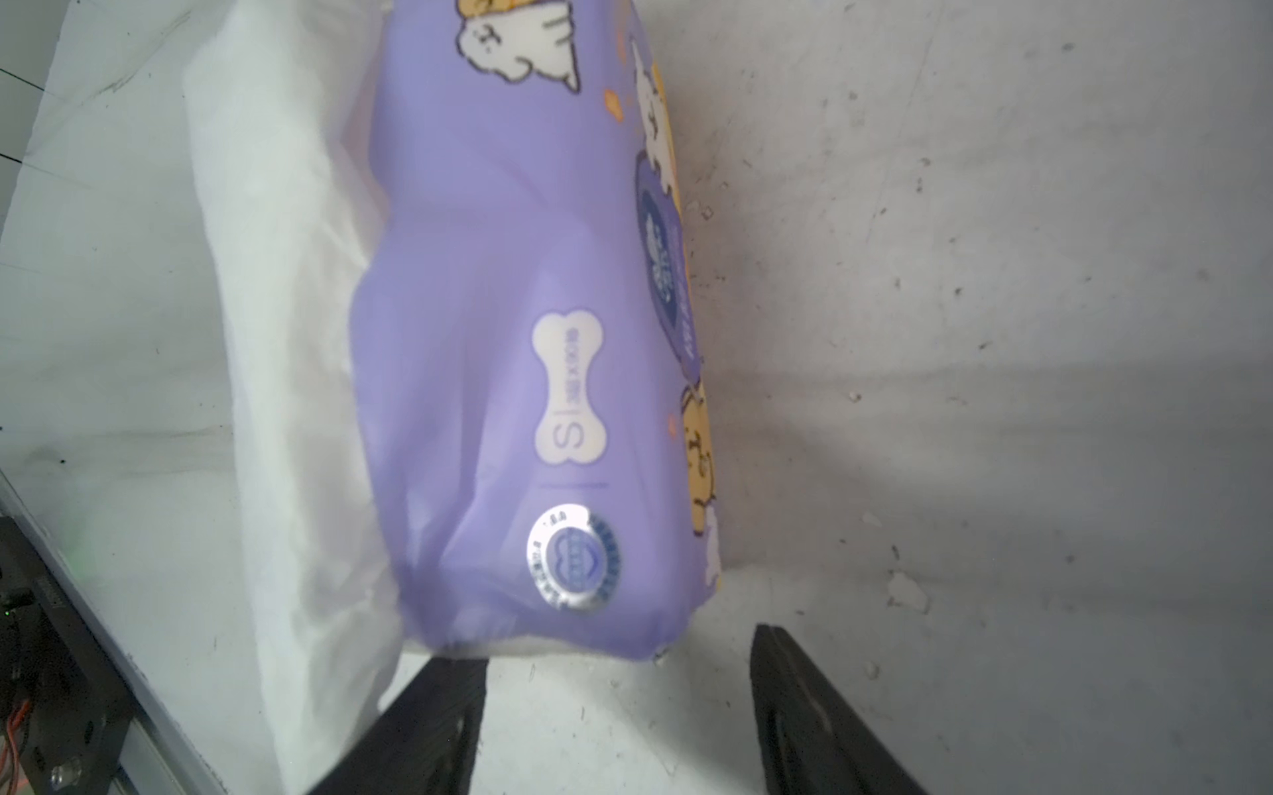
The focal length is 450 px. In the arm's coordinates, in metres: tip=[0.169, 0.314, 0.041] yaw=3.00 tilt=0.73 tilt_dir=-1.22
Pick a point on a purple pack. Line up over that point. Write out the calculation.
Purple pack: at (509, 310)
Where the gripper would land: (664, 616)
Gap right in the image ≈ -0.003 m
Gap up in the image ≈ 0.058 m
Image right, in the arm's axes = (cos(yaw), sin(yaw)) = (cos(3.00), sin(3.00)) = (-0.990, 0.141)
Image up, in the arm's axes = (-sin(yaw), cos(yaw)) = (-0.141, -0.990)
Move = gap right × image right + gap up × image up = -0.003 × (-0.990, 0.141) + 0.058 × (-0.141, -0.990) = (-0.005, -0.058) m
Goal = tip + move = (0.169, 0.314) + (-0.005, -0.058) = (0.164, 0.256) m
Length of the move = √((-0.005)² + (-0.058)²) = 0.058 m
Lined up to begin with (within 0.02 m)? 0.058 ≥ 0.02, so no
